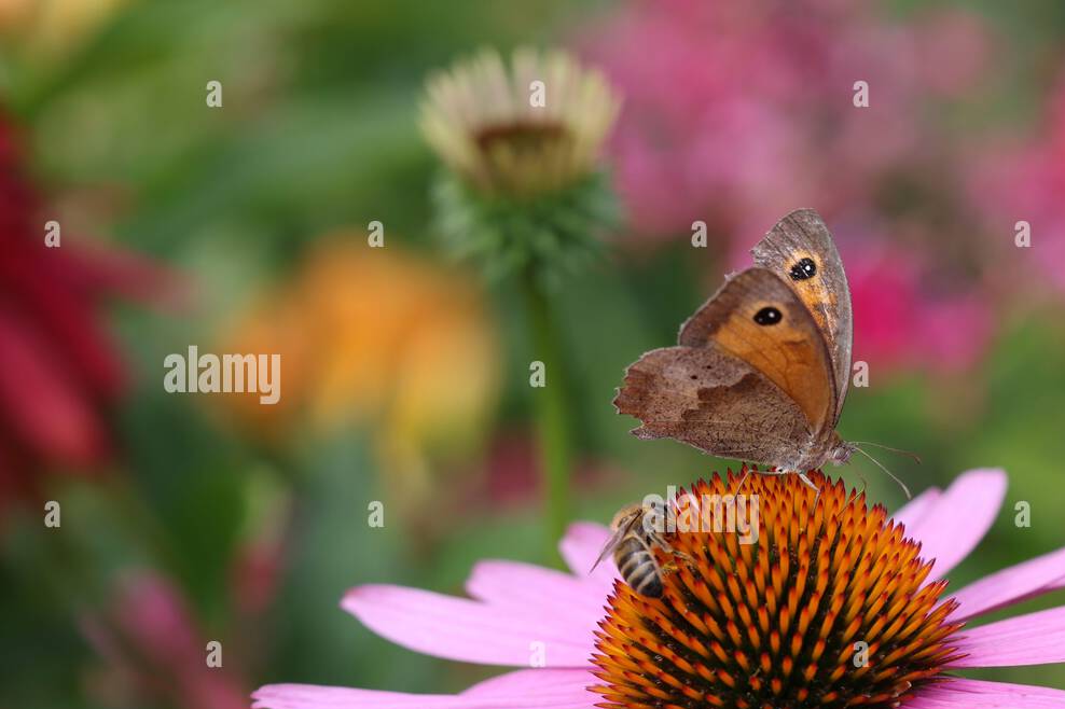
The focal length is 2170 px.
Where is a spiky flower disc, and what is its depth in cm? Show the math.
Location: (775, 624)
Edge pixels: (593, 687), (929, 568)
Size in the image = sqrt((929 - 593)^2 + (687 - 568)^2) = 356 px
True size ≈ 4.0 cm
Depth = focal length * true size / size in the image = 2170 * 4.0 / 356 = 24.4 cm
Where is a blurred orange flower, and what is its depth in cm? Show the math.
Location: (374, 355)
Edge pixels: (237, 321), (498, 386)
Size in the image = sqrt((498 - 237)^2 + (386 - 321)^2) = 269 px
True size ≈ 5.3 cm
Depth = focal length * true size / size in the image = 2170 * 5.3 / 269 = 42.8 cm
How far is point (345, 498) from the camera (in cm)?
34.5
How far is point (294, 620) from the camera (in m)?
0.336
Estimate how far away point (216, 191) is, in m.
0.347
